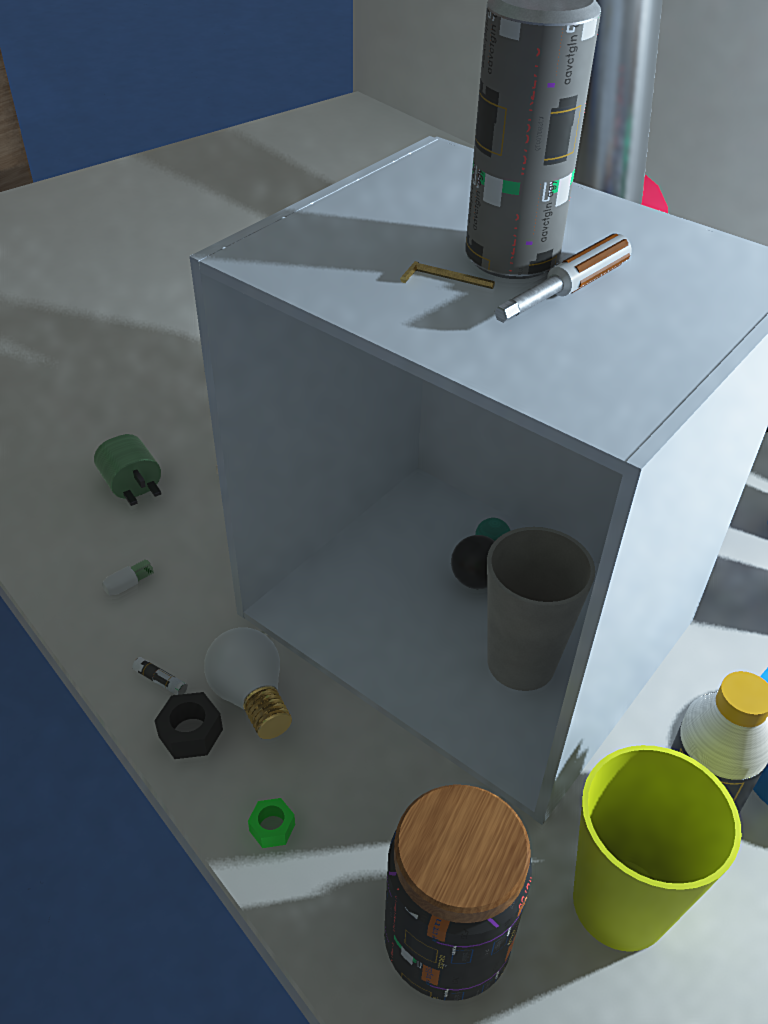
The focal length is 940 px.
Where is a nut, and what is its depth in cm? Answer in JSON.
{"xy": [268, 811], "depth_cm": 60.6}
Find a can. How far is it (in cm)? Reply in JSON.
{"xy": [528, 132], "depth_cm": 45.3}
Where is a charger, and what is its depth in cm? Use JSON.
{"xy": [128, 467], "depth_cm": 80.3}
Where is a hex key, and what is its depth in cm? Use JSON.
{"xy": [446, 274], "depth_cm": 50.9}
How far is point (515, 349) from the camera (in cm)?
46.3
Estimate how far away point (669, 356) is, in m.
0.462
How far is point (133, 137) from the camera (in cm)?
306.9
